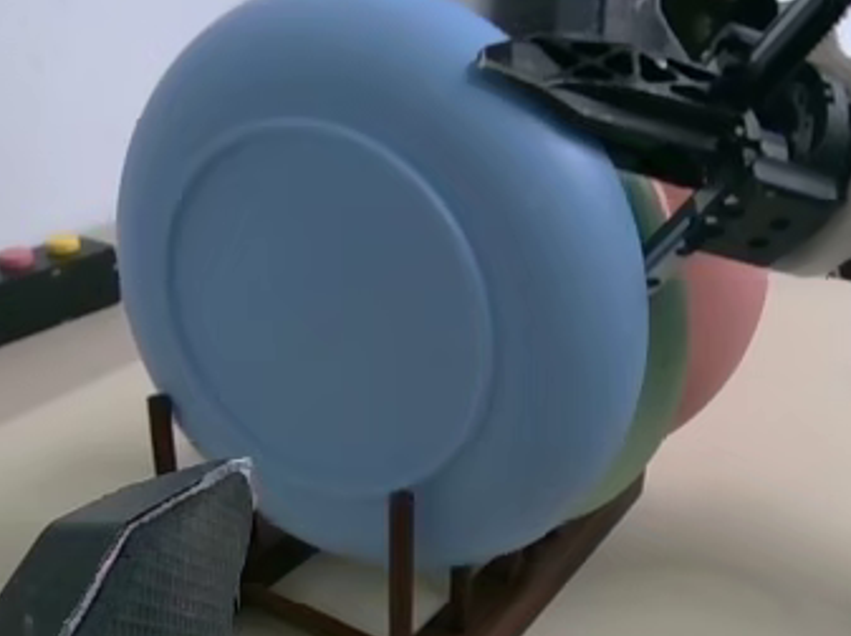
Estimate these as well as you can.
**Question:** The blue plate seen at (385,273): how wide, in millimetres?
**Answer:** 156 mm

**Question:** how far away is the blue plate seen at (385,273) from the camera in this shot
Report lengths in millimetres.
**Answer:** 250 mm

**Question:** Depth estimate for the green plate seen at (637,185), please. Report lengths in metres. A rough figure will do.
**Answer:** 0.27 m

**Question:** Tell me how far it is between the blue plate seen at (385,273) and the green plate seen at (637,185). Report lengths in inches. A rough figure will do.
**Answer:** 3 in

